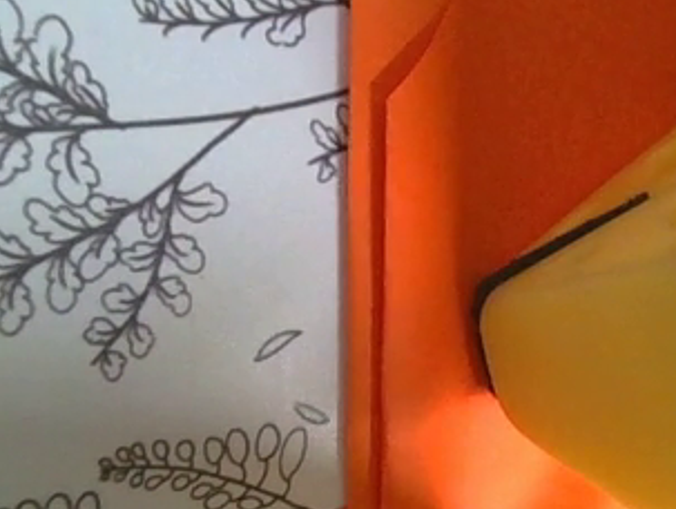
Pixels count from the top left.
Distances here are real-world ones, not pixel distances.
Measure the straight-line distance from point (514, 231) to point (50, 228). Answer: approx. 4.7 centimetres
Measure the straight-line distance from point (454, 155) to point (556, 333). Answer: approx. 2.2 centimetres
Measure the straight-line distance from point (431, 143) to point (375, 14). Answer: approx. 1.4 centimetres
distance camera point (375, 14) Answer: approx. 8.4 centimetres
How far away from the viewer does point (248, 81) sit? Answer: approx. 7.9 centimetres
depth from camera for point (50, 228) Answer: approx. 7.2 centimetres
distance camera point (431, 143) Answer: approx. 8.8 centimetres
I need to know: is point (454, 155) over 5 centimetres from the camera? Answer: yes
